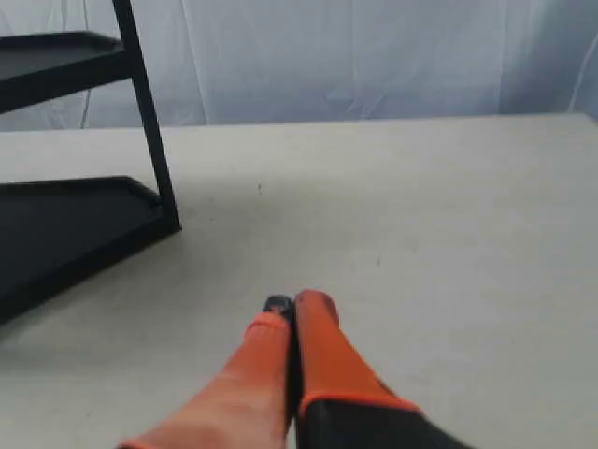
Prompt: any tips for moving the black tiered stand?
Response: Grip it by its slanted upright and keep it level so it doesn't tip.

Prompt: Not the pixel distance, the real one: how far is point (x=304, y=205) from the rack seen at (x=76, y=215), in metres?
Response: 0.229m.

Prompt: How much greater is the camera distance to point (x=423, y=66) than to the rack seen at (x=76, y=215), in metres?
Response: 0.197m.

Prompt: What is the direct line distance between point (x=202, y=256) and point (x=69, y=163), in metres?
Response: 0.284m.

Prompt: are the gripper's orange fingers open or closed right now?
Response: They're closed, with the tips together.

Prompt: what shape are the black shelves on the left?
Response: They're flat, shallow trays with raised rims and a cut-off corner.

